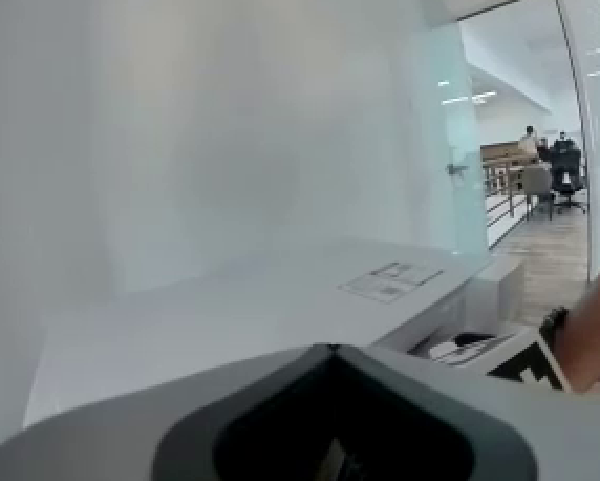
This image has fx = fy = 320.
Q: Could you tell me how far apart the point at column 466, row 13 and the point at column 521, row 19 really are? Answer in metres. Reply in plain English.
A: Around 0.74 metres.
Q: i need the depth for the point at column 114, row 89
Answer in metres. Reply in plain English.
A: I'd say 0.71 metres.
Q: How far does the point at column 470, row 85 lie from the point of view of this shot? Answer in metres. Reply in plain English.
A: The depth is 1.92 metres.
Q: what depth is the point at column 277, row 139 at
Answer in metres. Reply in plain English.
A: Close to 1.03 metres.
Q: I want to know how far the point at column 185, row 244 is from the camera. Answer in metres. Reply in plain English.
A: Maybe 0.88 metres.
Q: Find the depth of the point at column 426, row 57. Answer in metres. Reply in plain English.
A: 1.57 metres.
